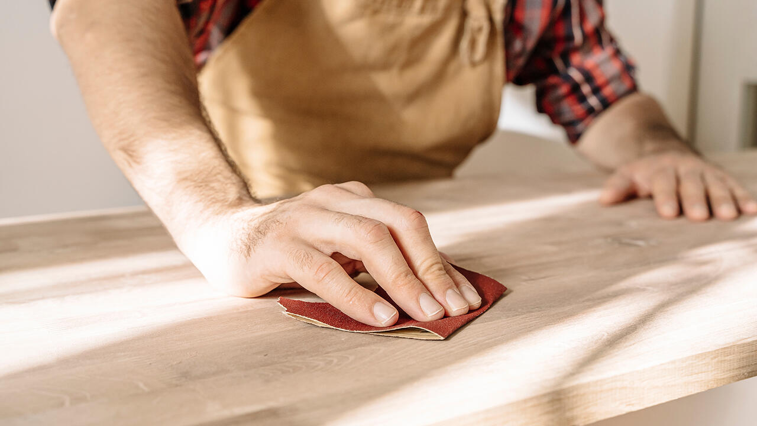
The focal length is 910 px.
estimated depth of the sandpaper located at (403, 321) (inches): 20.9
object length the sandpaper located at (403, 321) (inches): 5.1
